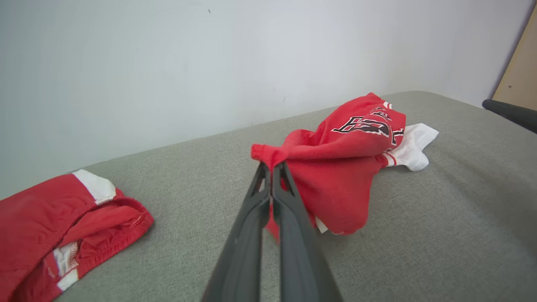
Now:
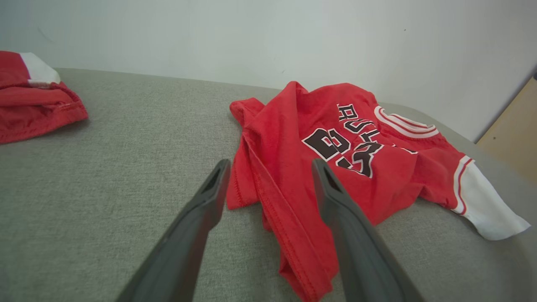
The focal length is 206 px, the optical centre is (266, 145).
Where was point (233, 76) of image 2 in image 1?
[242, 115]
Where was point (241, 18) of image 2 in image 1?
[236, 64]
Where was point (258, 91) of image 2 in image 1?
[272, 129]
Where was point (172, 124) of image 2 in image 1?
[220, 200]
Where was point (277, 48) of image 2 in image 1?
[275, 78]
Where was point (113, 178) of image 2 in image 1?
[197, 271]
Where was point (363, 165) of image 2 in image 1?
moved
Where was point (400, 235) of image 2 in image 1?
[447, 249]
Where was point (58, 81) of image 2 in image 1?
[114, 190]
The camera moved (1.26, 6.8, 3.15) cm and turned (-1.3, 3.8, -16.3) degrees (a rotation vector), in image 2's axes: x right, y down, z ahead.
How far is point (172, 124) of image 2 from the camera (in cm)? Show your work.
Same point in image 1: (220, 200)
Lens distortion: small
Without the rotation = (220, 200) rotated by (1.3, -3.8, 16.3) degrees = (193, 179)
Parallax in y = 179 - 124 = 55 px
Pixels from centre = 179 - 145 = 34 px
Depth = (focal length × move down - pixels from centre × move ahead) / parallax = (206 × 6.8 - 34 × 3.15) / 55 = (1400.8 - 107.1) / 55 = 1293.7 / 55 = 23.5 cm
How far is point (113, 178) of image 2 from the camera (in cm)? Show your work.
Same point in image 1: (197, 271)
Lens distortion: small
Without the rotation = (197, 271) rotated by (1.3, -3.8, 16.3) degrees = (150, 242)
Parallax in y = 242 - 178 = 64 px
Pixels from centre = 242 - 145 = 97 px
Depth = (focal length × move down - pixels from centre × move ahead) / parallax = (206 × 6.8 - 97 × 3.15) / 64 = (1400.8 - 305.55) / 64 = 1095.25 / 64 = 17.1 cm
